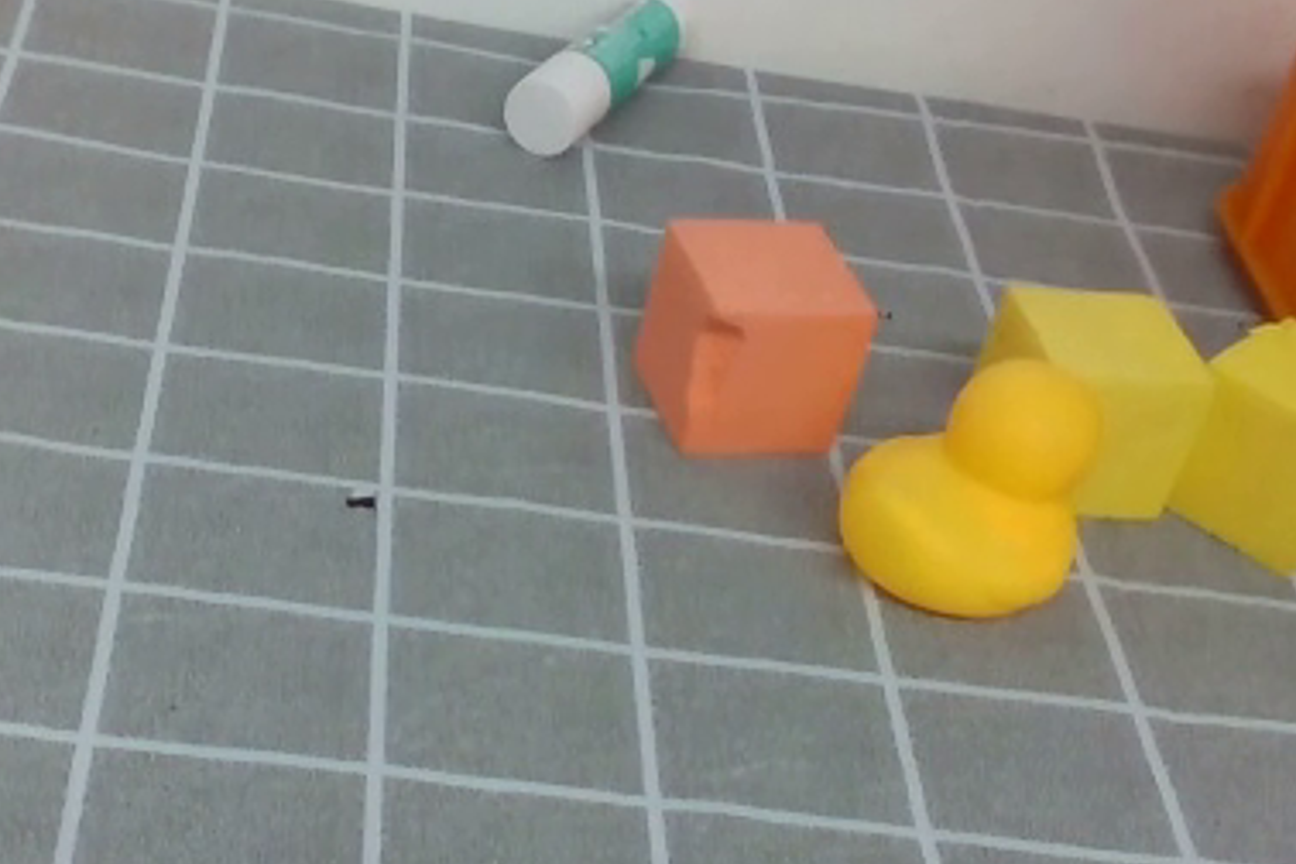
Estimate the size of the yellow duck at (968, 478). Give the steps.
Real size ≈ 5.3 cm
Edge pixels: (936, 612), (996, 366)
Apparent size = √((996 - 936)² + (612 - 366)²) = 253 px
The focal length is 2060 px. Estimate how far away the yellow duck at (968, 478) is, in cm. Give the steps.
Depth = focal length × real size / apparent size = 2060 × 5.3 / 253 = 43.2 cm
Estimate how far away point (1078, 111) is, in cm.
61.5
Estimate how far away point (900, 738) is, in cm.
39.6
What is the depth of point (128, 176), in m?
0.501
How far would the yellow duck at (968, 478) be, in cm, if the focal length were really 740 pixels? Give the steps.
Depth = focal length × real size / apparent size = 740 × 5.3 / 253 = 15.5 cm
